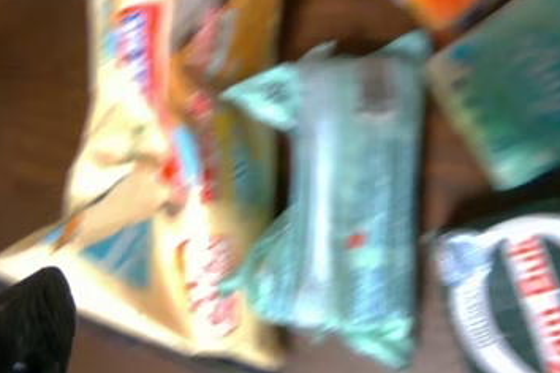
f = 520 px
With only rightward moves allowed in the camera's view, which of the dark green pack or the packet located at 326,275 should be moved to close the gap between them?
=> the packet
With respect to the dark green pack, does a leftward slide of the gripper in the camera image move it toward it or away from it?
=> away from it
